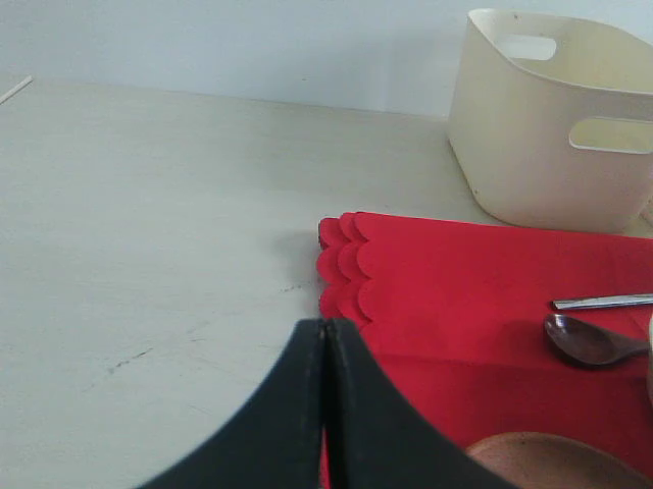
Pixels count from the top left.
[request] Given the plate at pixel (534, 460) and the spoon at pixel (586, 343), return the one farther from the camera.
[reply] The spoon is farther.
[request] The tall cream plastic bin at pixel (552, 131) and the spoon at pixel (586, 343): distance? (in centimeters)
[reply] I get 16.8 cm.
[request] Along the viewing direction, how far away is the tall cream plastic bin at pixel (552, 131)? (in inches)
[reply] Roughly 16.0 in.
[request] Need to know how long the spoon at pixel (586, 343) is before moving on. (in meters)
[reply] Around 0.058 m, longest side.
